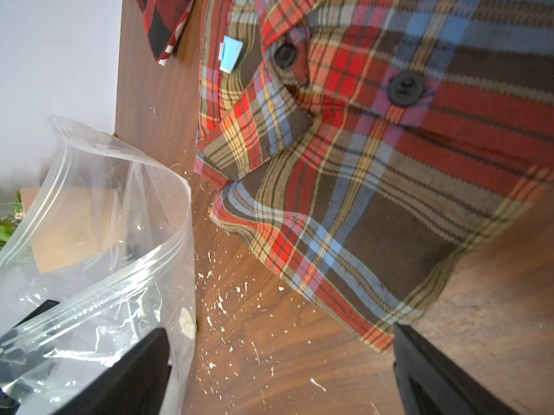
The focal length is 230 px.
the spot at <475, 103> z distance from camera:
10.3 centimeters
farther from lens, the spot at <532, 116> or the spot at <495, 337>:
the spot at <495, 337>
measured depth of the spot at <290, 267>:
19.3 centimeters
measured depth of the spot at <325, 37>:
12.7 centimeters
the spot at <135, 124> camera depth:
44.1 centimeters
